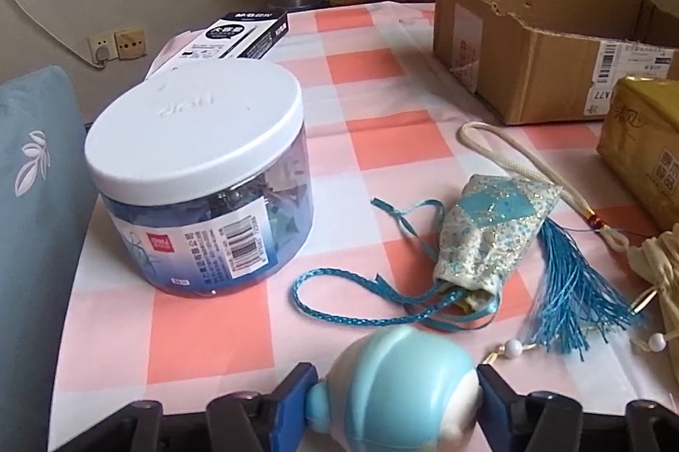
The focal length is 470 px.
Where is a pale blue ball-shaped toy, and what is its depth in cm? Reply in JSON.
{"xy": [399, 397], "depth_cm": 11.7}
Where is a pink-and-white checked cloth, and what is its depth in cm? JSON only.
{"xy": [385, 111], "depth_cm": 30.7}
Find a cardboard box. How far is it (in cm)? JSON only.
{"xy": [544, 52], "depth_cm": 25.2}
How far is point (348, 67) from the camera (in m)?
0.35
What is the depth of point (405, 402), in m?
0.12
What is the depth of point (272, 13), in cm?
39.8
